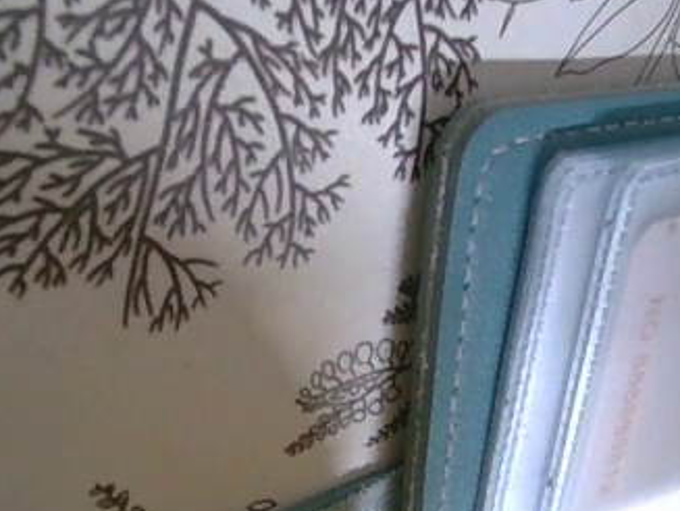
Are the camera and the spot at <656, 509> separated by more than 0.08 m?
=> yes
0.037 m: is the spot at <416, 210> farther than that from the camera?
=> yes
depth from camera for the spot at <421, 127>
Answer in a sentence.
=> Along the camera's viewing axis, the spot at <421, 127> is 0.075 m out.
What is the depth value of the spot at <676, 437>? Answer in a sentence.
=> The z-distance from the camera to the spot at <676, 437> is 0.104 m.
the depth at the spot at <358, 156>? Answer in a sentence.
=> From where the picture was taken, the spot at <358, 156> is about 0.072 m away.
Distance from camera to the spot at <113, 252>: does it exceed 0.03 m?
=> yes
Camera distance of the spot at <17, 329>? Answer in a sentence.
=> The spot at <17, 329> lies at roughly 0.061 m from the camera.
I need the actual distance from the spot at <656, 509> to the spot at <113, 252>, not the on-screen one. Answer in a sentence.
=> A straight line from the spot at <656, 509> to the spot at <113, 252> would be 0.083 m long.
